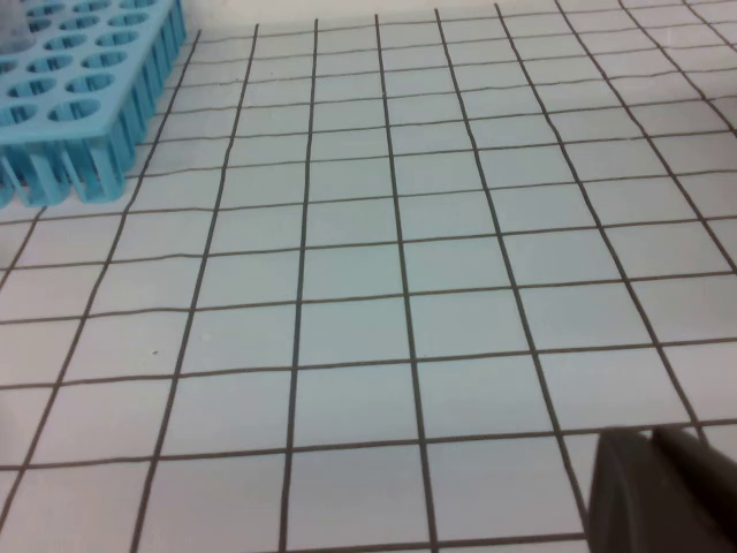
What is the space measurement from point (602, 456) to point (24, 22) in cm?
43.4

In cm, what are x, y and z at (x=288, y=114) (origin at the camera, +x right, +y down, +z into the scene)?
(-4.7, -11.3, 45.9)

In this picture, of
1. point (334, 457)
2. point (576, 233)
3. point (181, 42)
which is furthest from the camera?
point (181, 42)

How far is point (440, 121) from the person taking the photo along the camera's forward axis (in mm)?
445

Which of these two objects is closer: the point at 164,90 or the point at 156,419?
the point at 156,419

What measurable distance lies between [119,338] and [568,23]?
0.43 meters

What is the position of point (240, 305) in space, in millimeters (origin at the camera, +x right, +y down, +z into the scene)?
(-55, 10, 322)

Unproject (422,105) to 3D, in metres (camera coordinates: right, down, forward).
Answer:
(0.041, -0.119, 0.462)

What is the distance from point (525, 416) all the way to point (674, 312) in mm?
93

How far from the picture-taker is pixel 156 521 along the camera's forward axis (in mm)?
242

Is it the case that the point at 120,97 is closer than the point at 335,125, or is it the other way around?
the point at 120,97

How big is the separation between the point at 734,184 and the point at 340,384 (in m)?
0.25

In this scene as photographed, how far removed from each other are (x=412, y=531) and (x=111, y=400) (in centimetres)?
13.2

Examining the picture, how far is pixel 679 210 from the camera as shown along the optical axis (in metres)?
0.36

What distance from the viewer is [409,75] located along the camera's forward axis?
49.7 cm

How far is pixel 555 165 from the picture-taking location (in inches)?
15.83

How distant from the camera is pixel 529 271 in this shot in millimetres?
334

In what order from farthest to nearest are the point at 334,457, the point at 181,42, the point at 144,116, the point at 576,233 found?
the point at 181,42 > the point at 144,116 > the point at 576,233 > the point at 334,457

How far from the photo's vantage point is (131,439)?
0.27 m

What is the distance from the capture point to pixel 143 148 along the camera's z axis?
0.43 metres

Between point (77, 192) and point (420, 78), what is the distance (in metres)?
0.24

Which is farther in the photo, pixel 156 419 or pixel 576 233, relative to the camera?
pixel 576 233

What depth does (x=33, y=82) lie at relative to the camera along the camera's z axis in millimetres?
391
